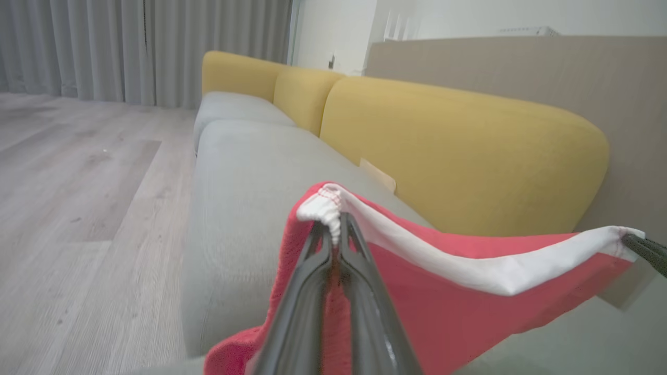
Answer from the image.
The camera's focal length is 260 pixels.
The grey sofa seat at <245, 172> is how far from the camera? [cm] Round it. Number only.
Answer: 68
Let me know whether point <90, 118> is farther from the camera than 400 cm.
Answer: no
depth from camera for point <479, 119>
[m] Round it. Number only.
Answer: 0.62
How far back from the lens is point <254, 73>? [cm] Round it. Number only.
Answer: 233
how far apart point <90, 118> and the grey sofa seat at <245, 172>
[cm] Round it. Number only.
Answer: 229
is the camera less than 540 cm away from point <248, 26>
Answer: yes
